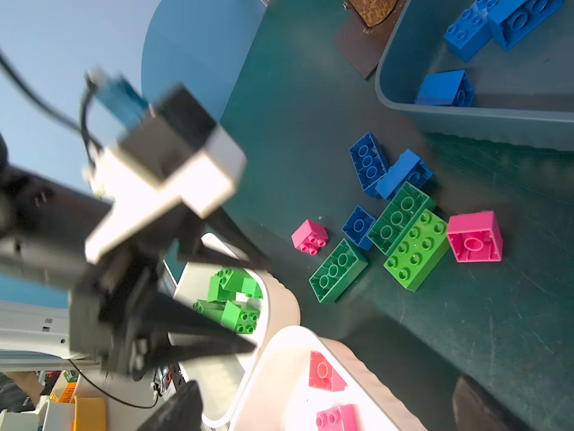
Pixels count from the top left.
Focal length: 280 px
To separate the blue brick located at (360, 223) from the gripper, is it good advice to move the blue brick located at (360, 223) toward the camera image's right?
Yes

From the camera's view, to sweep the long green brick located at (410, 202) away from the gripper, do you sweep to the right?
Yes

